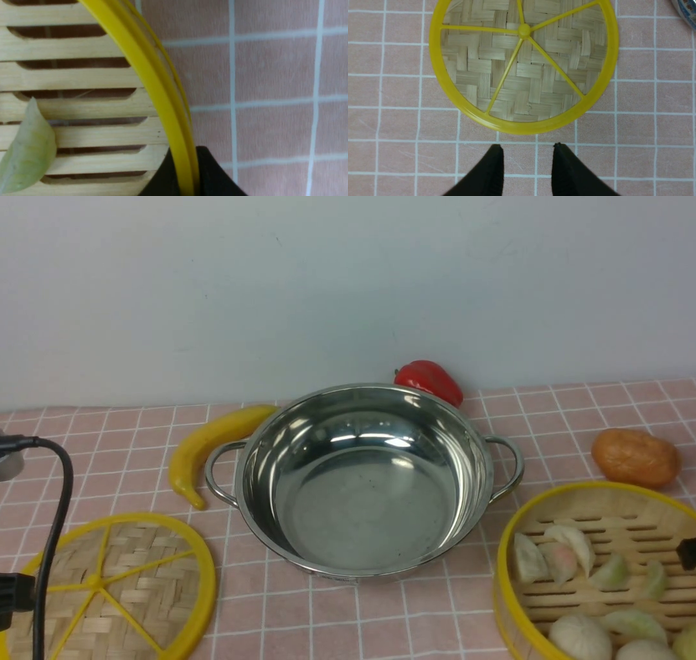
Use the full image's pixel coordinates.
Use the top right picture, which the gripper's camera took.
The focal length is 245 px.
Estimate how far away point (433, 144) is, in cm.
29.2
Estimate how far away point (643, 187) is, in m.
0.293
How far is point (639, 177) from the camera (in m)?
0.294
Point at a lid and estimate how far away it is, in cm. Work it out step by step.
Pixel: (525, 68)
Endpoints: (433, 66), (614, 66)
Apparent size = 614 − 433 = 181 px
Real size ≈ 20.7 cm
Depth = focal length × real size ÷ apparent size = 245 × 20.7 ÷ 181 = 28.0 cm
